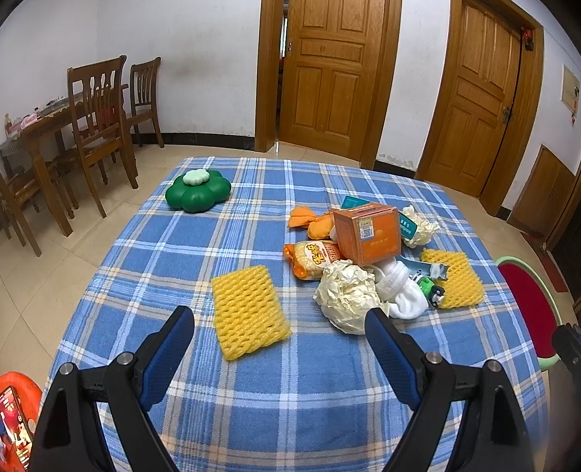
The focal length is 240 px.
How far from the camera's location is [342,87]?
64.21 inches

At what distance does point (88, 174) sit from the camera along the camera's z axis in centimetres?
95.5

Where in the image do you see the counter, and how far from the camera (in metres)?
(283, 413), 0.136 metres

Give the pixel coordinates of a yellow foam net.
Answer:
(249,311)

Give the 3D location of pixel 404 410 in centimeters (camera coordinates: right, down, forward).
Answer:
(9.4, 13.9, 13.6)

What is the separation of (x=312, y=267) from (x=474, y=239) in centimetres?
31.9

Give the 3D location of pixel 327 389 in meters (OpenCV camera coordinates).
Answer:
(0.030, 0.117, 0.152)

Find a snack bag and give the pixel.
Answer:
(314, 257)

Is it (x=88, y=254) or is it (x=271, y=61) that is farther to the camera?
(x=271, y=61)

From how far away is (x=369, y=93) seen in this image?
61.15 inches

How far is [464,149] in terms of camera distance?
62.97 inches

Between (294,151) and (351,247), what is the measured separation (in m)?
1.934

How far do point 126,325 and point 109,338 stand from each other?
2.3cm

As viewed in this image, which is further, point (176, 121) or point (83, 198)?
point (176, 121)

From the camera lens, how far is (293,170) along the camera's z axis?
425 mm

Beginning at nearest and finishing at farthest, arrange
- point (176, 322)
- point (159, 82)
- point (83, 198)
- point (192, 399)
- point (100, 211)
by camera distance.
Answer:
1. point (176, 322)
2. point (192, 399)
3. point (100, 211)
4. point (83, 198)
5. point (159, 82)

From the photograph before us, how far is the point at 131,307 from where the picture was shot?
186 millimetres

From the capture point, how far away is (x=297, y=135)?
204.5 centimetres

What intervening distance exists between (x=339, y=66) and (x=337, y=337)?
2.008m

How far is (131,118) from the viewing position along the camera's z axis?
146.5 centimetres

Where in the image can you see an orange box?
(368,234)
